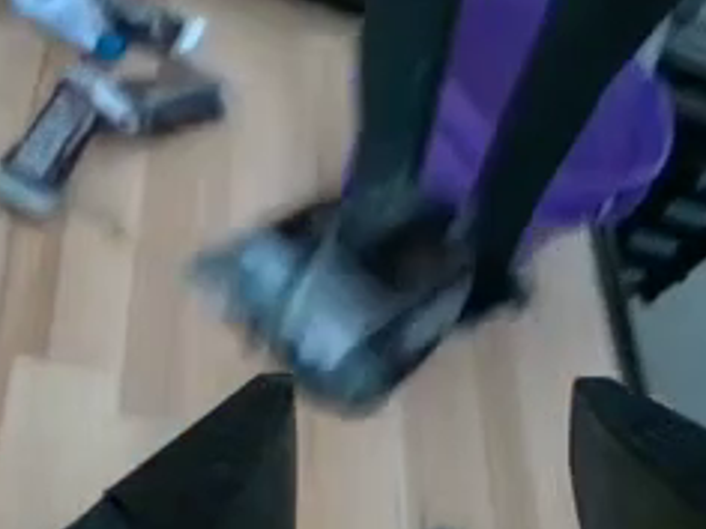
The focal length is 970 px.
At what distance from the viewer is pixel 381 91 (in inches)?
5.09

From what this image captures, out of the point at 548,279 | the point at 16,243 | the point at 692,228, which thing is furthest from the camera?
the point at 692,228

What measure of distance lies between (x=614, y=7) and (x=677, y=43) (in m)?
0.659

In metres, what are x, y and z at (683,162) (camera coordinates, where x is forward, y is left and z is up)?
(0.727, -0.248, 0.077)

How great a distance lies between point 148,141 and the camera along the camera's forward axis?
0.484 m

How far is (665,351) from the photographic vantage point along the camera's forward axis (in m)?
1.779

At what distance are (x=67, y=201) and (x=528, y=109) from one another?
1.152ft

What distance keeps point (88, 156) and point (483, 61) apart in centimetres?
21.3

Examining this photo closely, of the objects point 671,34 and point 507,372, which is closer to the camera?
point 507,372

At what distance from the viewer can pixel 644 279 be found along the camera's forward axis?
830 millimetres

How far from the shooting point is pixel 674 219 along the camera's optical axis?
30.39 inches

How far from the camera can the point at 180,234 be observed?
46.1cm

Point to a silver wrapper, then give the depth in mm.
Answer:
[327,300], 102 mm

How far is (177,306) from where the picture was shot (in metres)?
0.439

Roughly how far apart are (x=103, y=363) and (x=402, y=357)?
1.056 feet

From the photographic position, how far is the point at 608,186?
43.5cm

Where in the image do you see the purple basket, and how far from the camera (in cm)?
(611,150), 49.9 cm

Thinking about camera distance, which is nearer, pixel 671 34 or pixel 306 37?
pixel 306 37

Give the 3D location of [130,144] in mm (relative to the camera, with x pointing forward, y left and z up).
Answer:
(477, 110, 59)
